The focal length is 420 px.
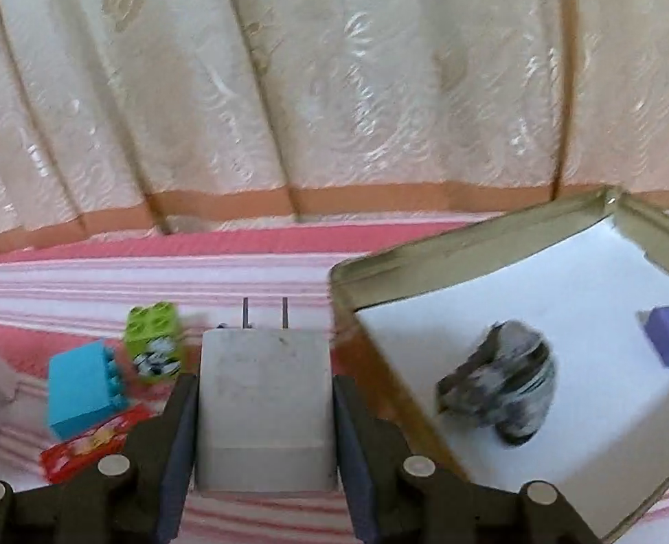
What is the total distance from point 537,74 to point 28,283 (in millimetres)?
548

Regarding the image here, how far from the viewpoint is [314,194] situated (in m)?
0.409

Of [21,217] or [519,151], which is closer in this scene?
[519,151]

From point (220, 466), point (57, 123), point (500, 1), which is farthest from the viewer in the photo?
point (57, 123)

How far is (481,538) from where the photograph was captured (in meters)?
0.066

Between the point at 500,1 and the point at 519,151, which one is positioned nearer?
the point at 500,1

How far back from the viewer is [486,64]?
32.9cm

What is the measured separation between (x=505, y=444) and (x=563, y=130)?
308 millimetres

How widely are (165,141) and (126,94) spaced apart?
0.070 m

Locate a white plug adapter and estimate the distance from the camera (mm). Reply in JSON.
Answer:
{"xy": [264, 400], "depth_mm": 103}

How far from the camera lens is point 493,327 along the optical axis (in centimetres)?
21.5

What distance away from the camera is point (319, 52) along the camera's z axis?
1.074ft

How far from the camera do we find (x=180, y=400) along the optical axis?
9.5 cm

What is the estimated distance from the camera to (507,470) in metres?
0.170

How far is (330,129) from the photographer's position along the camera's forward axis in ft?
1.208

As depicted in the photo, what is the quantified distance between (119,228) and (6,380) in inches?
9.34

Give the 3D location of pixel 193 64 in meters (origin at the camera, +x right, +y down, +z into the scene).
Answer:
(-0.116, -0.181, 0.320)

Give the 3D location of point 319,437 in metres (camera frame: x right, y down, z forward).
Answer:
(-0.003, 0.041, 0.100)
